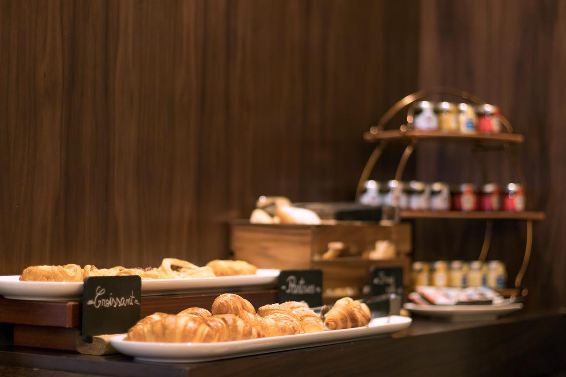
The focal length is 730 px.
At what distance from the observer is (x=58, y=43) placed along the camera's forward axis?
68.4 inches

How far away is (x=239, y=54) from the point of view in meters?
2.30

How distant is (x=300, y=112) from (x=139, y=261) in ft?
2.84

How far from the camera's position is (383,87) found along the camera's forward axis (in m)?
2.93

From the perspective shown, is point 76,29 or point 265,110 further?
point 265,110

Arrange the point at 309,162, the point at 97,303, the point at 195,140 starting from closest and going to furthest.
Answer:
the point at 97,303, the point at 195,140, the point at 309,162

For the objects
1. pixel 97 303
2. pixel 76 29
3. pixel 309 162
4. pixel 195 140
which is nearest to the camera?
pixel 97 303

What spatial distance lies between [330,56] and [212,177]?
758 mm

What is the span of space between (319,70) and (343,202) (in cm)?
50

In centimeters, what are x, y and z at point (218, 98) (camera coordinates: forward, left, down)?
(221, 20, -27)

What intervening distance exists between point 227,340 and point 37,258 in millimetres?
617

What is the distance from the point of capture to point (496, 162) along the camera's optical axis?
3.04 m

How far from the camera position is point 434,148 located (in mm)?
3102

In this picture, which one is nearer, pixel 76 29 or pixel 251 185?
pixel 76 29

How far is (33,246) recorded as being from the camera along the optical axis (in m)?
1.68

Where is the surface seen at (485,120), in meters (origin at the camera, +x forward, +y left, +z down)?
(2.72, -0.75, -0.25)

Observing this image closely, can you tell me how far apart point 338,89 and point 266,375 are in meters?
1.54

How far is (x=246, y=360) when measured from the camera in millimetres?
1315

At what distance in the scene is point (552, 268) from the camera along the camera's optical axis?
2908 millimetres

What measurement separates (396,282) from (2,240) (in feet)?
3.79

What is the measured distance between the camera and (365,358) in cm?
164

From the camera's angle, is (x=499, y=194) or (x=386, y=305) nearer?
(x=386, y=305)

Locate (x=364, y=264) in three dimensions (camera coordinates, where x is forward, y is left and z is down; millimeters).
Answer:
(2219, -245, 228)
